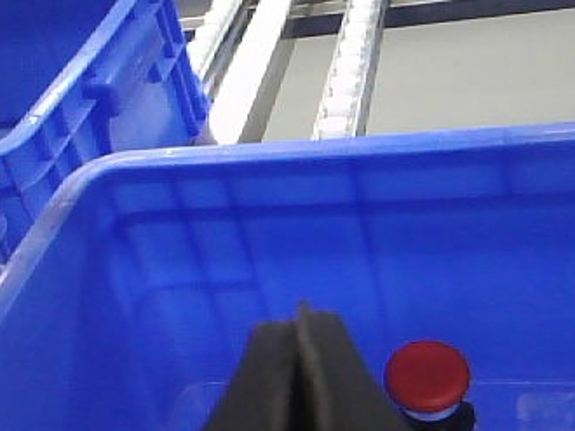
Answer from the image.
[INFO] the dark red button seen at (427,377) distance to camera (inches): 15.5
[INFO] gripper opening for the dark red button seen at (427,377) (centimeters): 3.8
